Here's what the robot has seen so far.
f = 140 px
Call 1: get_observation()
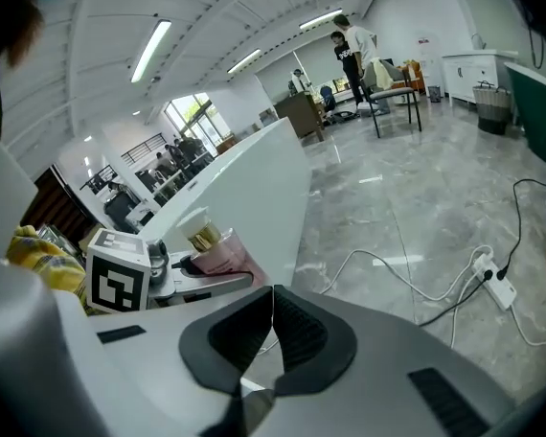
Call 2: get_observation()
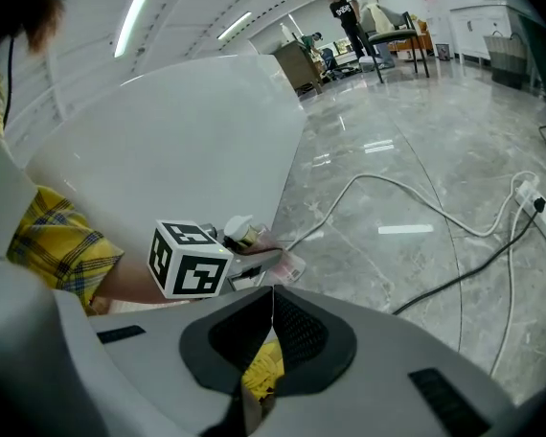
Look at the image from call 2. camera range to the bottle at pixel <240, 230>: 220mm.
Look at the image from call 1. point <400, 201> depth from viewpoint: 625mm.
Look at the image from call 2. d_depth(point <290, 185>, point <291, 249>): 184mm.
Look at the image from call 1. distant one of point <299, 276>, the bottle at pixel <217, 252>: Point <299, 276>.
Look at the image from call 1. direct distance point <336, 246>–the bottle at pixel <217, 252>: 632mm.
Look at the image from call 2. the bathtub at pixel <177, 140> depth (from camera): 256mm.
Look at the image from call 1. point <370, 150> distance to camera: 1113mm.
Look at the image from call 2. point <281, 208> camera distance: 539mm.
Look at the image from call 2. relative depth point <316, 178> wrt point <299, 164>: -129mm.
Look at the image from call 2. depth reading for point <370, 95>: 757mm.
